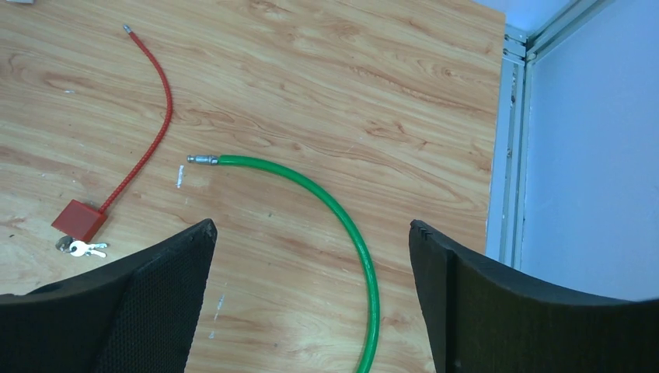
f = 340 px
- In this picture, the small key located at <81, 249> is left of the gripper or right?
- Left.
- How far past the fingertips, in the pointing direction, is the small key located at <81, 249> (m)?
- ~0.081 m.
